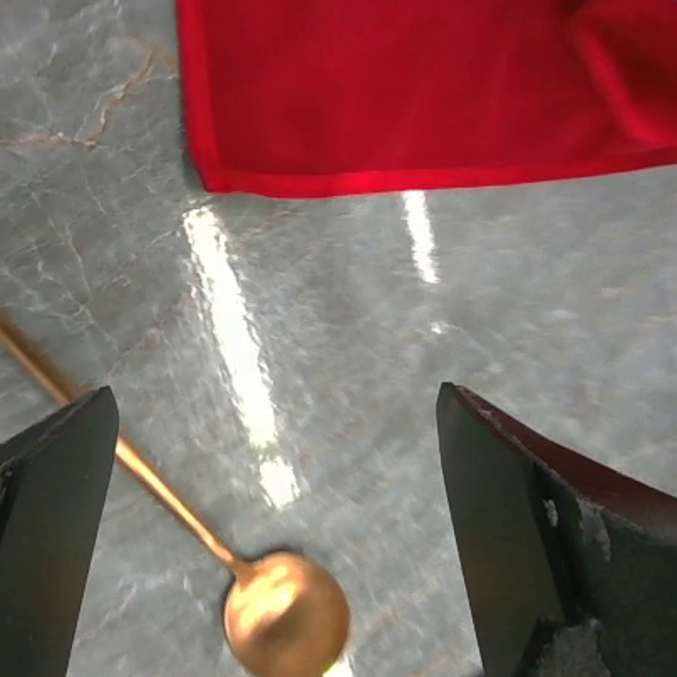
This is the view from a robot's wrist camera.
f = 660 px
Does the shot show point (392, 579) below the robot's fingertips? Yes.
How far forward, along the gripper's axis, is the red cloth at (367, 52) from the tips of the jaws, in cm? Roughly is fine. Only counting the approach direction, the red cloth is forward of the fingertip plane by 15 centimeters.
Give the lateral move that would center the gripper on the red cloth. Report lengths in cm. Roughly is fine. Relative to the jaws, the side-to-side position of the red cloth is 3 centimeters to the right.
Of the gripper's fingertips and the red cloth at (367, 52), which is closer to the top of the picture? The red cloth at (367, 52) is closer to the top edge than the gripper's fingertips.
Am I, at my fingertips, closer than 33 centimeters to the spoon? Yes.
